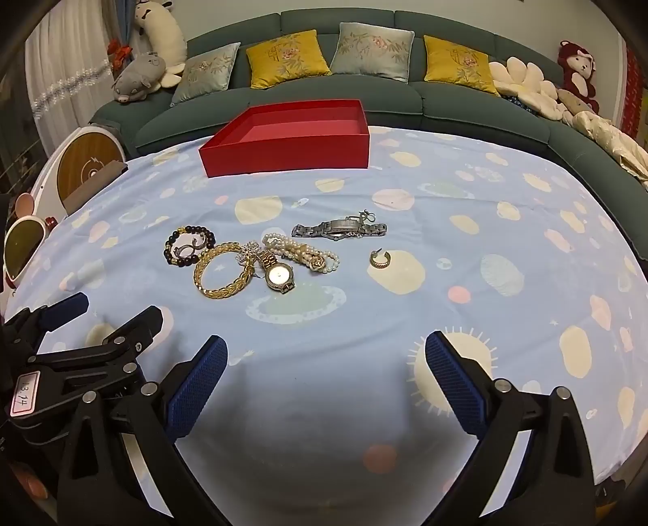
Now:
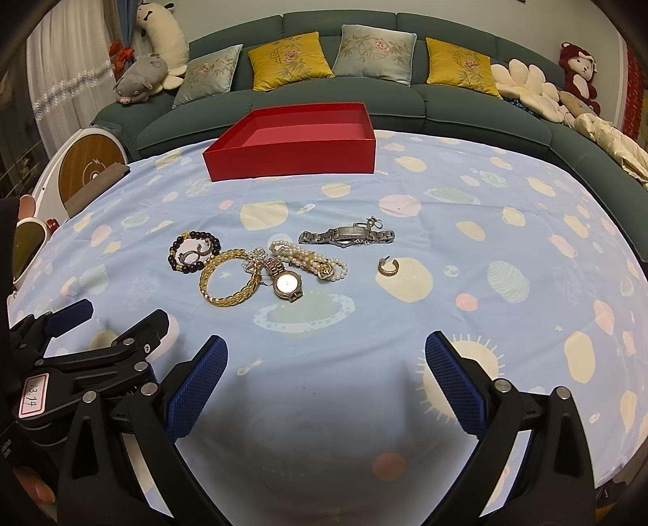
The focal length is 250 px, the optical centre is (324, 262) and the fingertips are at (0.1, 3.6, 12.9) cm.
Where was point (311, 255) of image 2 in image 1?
[303, 247]
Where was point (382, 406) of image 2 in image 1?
[373, 398]
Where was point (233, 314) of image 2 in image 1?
[227, 306]
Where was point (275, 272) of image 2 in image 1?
[267, 264]
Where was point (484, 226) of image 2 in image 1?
[479, 220]
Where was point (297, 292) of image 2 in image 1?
[289, 284]
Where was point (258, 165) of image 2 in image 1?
[254, 161]
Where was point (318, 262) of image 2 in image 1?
[309, 254]
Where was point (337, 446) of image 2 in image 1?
[328, 437]
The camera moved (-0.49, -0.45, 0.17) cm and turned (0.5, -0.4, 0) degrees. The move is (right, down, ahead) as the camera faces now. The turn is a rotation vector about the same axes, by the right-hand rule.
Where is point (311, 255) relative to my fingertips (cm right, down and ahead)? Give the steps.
In image 1: (303, 247)
Lens distortion: small
Without the rotation = (303, 247) rotated by (-0.5, 0.4, 0) degrees = (305, 249)
Disparity in x = 305 - 311 = -6 px, too small to triangulate
Depth by eye ≈ 20.1 cm
Right of the camera = (x - centre x) × depth / focal length = (311 - 324) × 20.1 / 250 = -1.0 cm
Down from the camera = (y - centre y) × depth / focal length = (255 - 262) × 20.1 / 250 = -0.6 cm
Offset = (right, down, depth) - fingertips = (-1.0, -0.6, 20.1) - (0.1, 3.6, 12.9) = (-1.1, -4.2, 7.2) cm
Between the fingers? no
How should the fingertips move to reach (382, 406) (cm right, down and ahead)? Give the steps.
In image 1: (373, 398)
Lens distortion: too large to triangulate
Depth by eye ≈ 12.9 cm
Right of the camera ≈ 3.5 cm
Down from the camera ≈ 8.7 cm
Offset = (right, down, depth) - fingertips = (3.5, 8.7, 12.9) - (0.1, 3.6, 12.9) = (3.4, 5.1, 0.0) cm
Between the fingers? no
